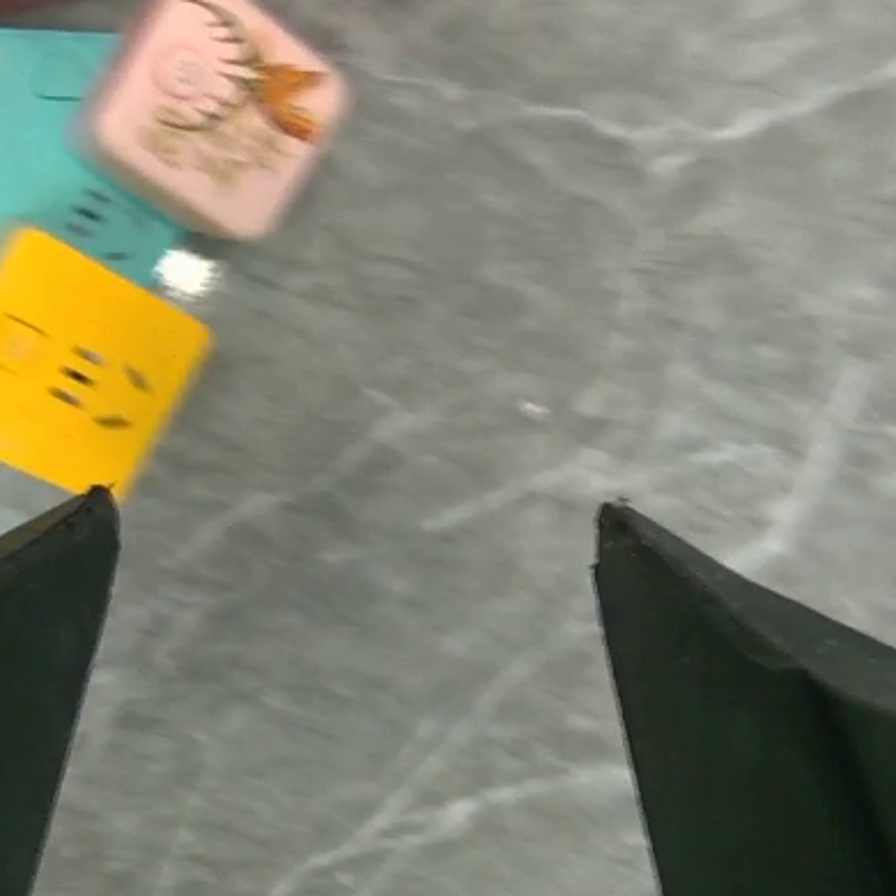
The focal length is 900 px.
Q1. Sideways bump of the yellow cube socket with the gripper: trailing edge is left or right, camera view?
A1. right

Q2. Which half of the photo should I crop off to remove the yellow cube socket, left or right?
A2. left

